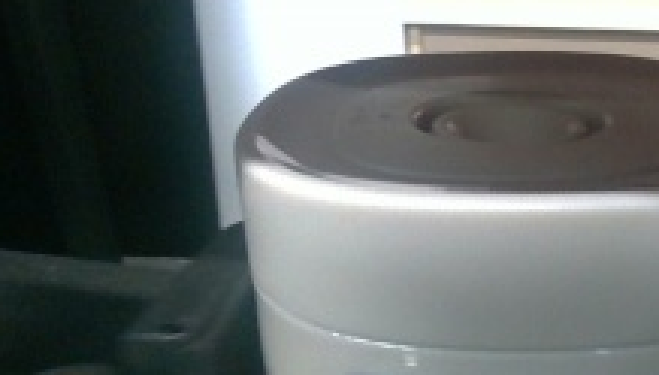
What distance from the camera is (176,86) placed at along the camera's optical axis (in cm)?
158.1

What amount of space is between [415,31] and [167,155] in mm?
664

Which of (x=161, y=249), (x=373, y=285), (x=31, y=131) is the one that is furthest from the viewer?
(x=161, y=249)

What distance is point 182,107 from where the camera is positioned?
1.598 meters

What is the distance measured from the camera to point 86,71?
5.416ft

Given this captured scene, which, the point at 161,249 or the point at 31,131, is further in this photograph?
the point at 161,249

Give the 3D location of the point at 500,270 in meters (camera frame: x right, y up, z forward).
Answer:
(0.016, -0.008, 0.060)

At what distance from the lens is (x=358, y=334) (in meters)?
0.067

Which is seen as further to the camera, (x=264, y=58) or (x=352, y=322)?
(x=264, y=58)

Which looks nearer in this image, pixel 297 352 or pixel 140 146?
pixel 297 352

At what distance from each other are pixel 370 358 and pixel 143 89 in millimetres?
1625

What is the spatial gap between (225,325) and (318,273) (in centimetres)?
1.7

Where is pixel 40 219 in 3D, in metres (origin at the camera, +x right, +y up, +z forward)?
(-0.677, -0.079, 1.709)

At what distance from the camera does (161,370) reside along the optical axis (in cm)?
7.7

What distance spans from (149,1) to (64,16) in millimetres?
204

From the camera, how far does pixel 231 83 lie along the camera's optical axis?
69.04 inches

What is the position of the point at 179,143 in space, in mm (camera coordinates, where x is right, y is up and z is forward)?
(-343, 102, 1644)

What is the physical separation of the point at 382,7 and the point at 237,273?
1498 millimetres

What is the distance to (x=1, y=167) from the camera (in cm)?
160.9

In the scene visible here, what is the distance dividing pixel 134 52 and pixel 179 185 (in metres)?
0.328

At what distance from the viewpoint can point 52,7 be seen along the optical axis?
1541 millimetres

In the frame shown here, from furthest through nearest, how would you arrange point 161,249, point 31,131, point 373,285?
1. point 161,249
2. point 31,131
3. point 373,285

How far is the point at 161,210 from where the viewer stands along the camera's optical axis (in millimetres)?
1751
